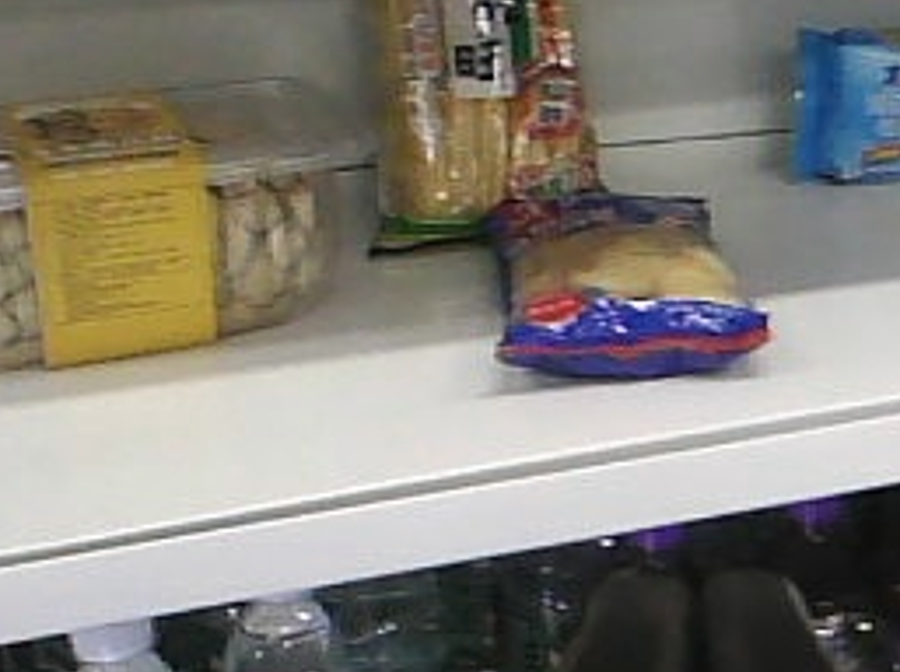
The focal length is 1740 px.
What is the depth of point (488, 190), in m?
0.912
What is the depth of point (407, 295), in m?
0.837
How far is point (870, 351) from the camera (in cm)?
75.3
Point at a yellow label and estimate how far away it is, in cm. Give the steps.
Location: (120, 211)
Edges: (34, 237), (210, 207)
Apparent span = sqrt((210 - 34)^2 + (237 - 207)^2) = 179 px
Physical span ≈ 7.1 cm
Distance = focal length * physical span / apparent span = 1740 * 7.1 / 179 = 69.0 cm
